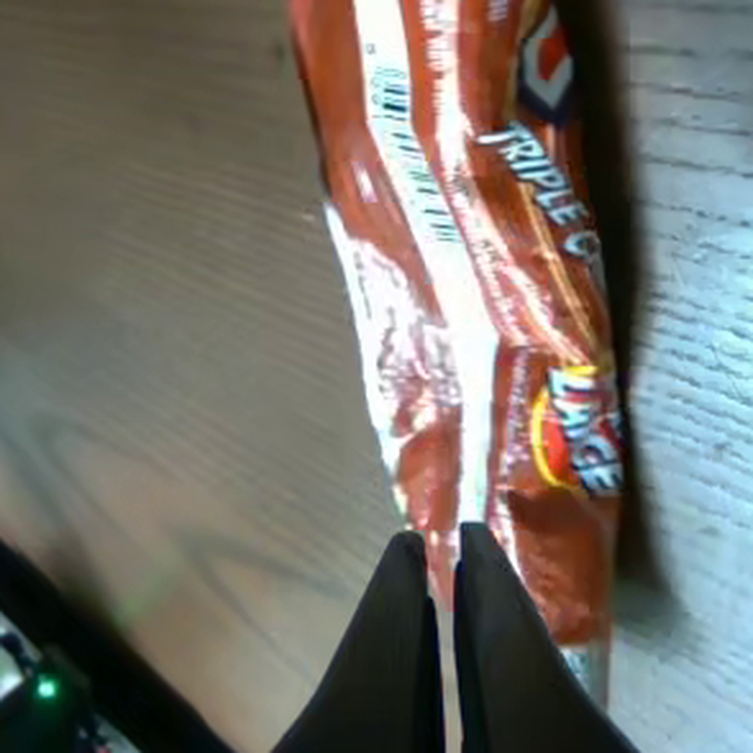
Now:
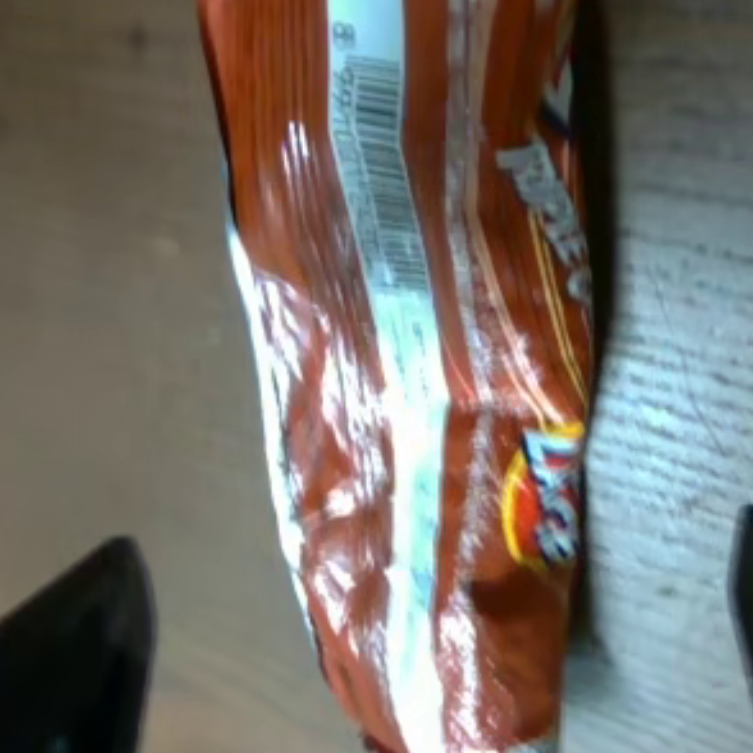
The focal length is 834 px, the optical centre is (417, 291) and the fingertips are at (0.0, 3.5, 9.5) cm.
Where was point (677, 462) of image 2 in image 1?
[704, 408]
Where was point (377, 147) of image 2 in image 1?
[401, 135]
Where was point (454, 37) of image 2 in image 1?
[433, 48]
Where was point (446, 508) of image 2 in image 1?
[494, 431]
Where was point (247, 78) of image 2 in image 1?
[324, 84]
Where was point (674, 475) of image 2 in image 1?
[703, 420]
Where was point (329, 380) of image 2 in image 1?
[408, 322]
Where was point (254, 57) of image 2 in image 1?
[326, 68]
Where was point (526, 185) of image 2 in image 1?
[514, 162]
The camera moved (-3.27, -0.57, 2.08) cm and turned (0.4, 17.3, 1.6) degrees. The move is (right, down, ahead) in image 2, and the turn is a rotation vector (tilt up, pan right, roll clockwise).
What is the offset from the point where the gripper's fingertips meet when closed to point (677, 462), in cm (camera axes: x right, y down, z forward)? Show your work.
Same point in image 1: (704, 408)
Lens distortion: small
With the camera's turn undone = (704, 408) rotated by (-0.4, -17.3, -1.6) degrees = (445, 403)
Parallax in x = 445 - 677 = -232 px
Pixels from centre = 445 - 417 = 28 px
Depth = (focal length × move right - pixels from centre × move ahead) / parallax = (834 × (-3.27) - 28 × 2.08) / (-232) = (-2727.18 - 58.24) / (-232) = -2785.42 / (-232) = 12.0 cm
Right of the camera = (x - centre x) × depth / focal length = (677 - 417) × 12.0 / 834 = 3.7 cm
Down from the camera = (y - centre y) × depth / focal length = (462 - 291) × 12.0 / 834 = 2.5 cm
From the fingertips = (right, down, depth) - fingertips = (3.7, 2.5, 12.0) - (0.0, 3.5, 9.5) = (3.7, -1.0, 2.5) cm
Between the fingers? no
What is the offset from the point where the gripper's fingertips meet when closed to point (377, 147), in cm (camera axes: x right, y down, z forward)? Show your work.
Same point in image 1: (401, 135)
Lens distortion: small
With the camera's turn undone = (401, 135) rotated by (-0.4, -17.3, -1.6) degrees = (135, 137)
Parallax in x = 135 - 377 = -242 px
Pixels from centre = 135 - 417 = -282 px
Depth = (focal length × move right - pixels from centre × move ahead) / parallax = (834 × (-3.27) - (-282) × 2.08) / (-242) = (-2727.18 - (-586.56)) / (-242) = -2140.62 / (-242) = 8.8 cm
Right of the camera = (x - centre x) × depth / focal length = (377 - 417) × 8.8 / 834 = -0.4 cm
Down from the camera = (y - centre y) × depth / focal length = (147 - 291) × 8.8 / 834 = -1.5 cm
From the fingertips = (right, down, depth) - fingertips = (-0.4, -1.5, 8.8) - (0.0, 3.5, 9.5) = (-0.4, -5.0, -0.7) cm
Between the fingers? no
